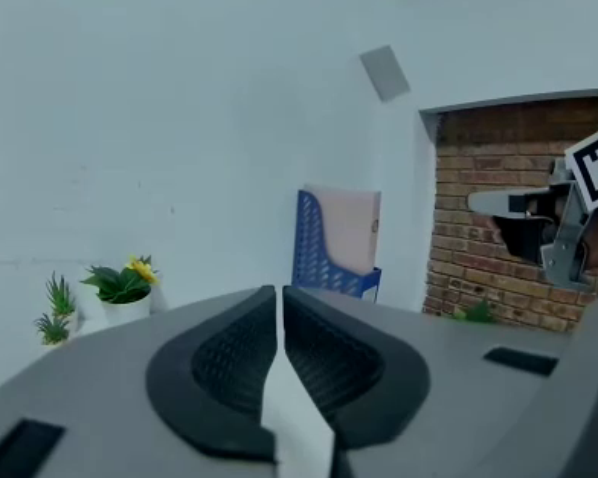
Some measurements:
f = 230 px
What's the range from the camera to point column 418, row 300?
It's 109.7cm away.

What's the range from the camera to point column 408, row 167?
It's 85.6cm away.

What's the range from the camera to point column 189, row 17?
It's 34.3cm away.

